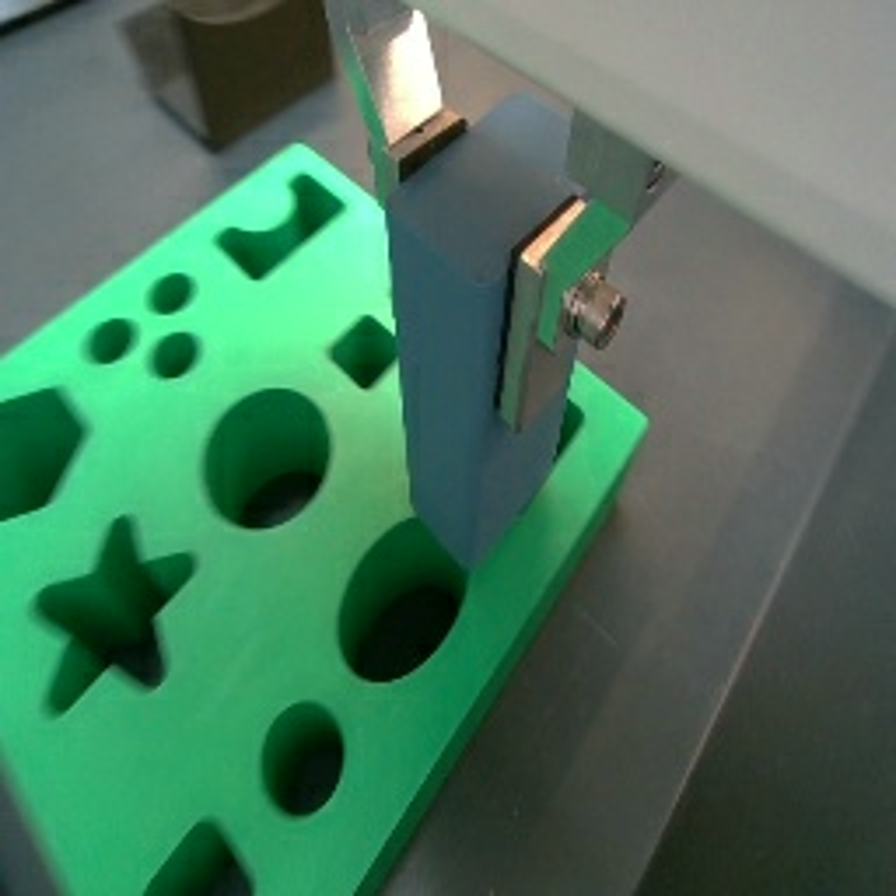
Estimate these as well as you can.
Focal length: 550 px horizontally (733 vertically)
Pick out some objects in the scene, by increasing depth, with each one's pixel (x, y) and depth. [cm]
1. green shape sorting board: [236, 656], 18.7 cm
2. brown block: [222, 68], 37.0 cm

